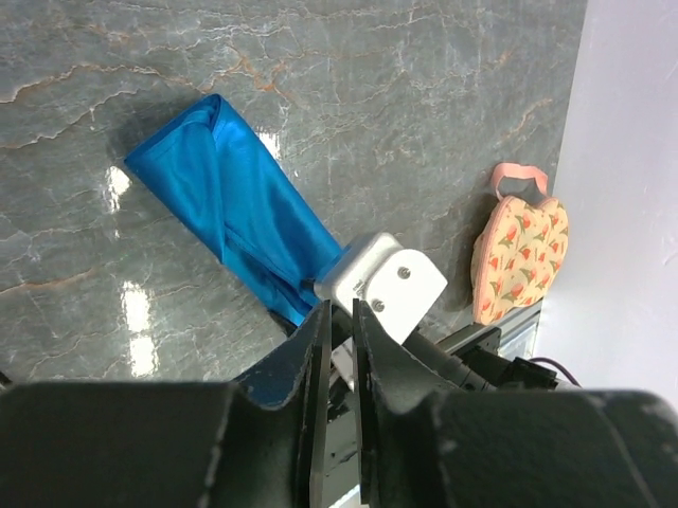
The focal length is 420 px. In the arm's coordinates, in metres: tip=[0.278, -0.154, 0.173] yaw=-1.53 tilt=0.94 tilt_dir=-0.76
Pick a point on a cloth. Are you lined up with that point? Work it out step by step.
Cloth: pixel (206, 164)
Going straight down, the gripper lands at: (160, 234)
Gap right in the image ≈ 0.023 m
Gap up in the image ≈ 0.043 m
Image right, in the arm's axes = (cos(yaw), sin(yaw)) = (cos(-1.53), sin(-1.53)) = (0.041, -0.999)
Image up, in the arm's axes = (-sin(yaw), cos(yaw)) = (0.999, 0.041)
Move = gap right · image right + gap up · image up = 0.023 · (0.041, -0.999) + 0.043 · (0.999, 0.041) = (0.044, -0.021) m
Goal = tip + move = (0.278, -0.154) + (0.044, -0.021) = (0.322, -0.175) m
Length of the move = √(0.044² + (-0.021)²) = 0.049 m
Lined up (within 0.02 m)? 0.049 ≥ 0.02, so no
